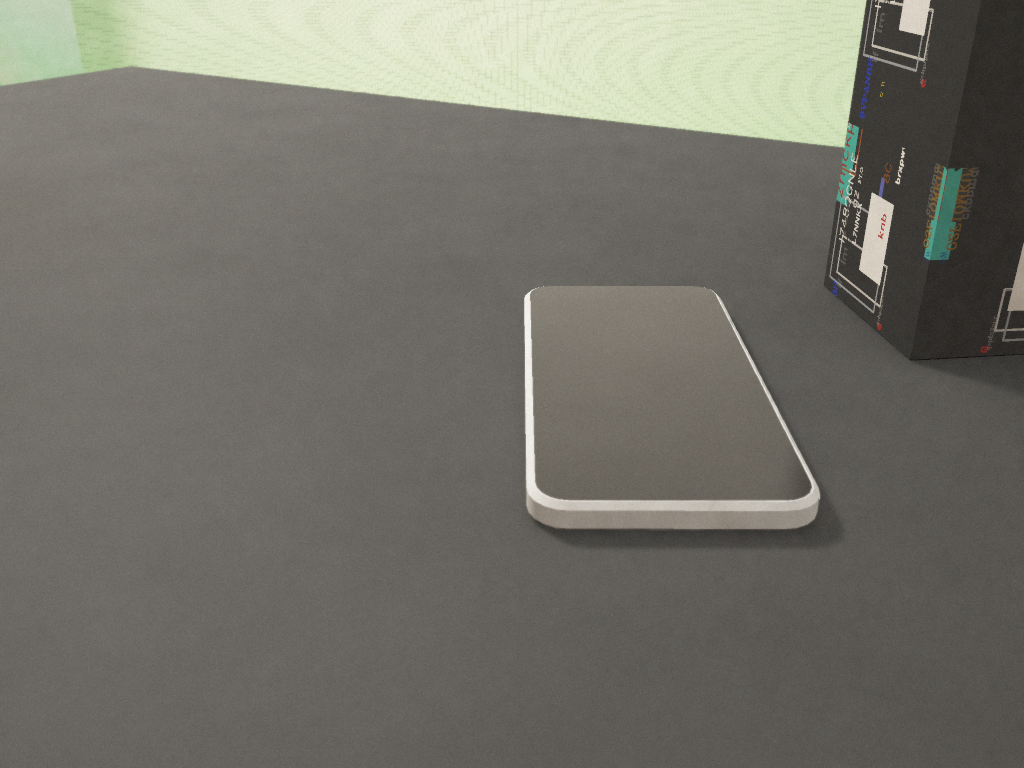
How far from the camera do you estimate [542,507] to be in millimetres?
223

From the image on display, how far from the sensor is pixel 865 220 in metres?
0.332

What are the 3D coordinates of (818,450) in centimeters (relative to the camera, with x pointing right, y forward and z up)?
(8.2, 25.7, -1.8)

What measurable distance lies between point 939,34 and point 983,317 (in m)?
0.088

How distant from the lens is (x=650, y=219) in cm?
45.0

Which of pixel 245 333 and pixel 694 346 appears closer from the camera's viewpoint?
pixel 694 346

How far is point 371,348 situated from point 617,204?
19.9cm

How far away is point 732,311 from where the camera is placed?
0.347 metres

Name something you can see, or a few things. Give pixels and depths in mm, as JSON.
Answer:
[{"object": "phone", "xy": [652, 416], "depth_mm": 258}]

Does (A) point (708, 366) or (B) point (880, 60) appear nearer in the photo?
(A) point (708, 366)

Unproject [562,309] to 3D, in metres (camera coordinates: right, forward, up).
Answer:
(0.017, 0.327, 0.025)

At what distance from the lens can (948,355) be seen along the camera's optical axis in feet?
1.010

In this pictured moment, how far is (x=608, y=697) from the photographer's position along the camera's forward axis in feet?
0.580

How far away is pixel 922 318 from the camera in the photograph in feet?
0.987

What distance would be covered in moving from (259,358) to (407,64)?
2.344 metres

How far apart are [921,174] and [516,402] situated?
0.143 m

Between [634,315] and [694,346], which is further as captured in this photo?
[634,315]

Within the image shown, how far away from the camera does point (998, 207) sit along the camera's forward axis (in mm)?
287
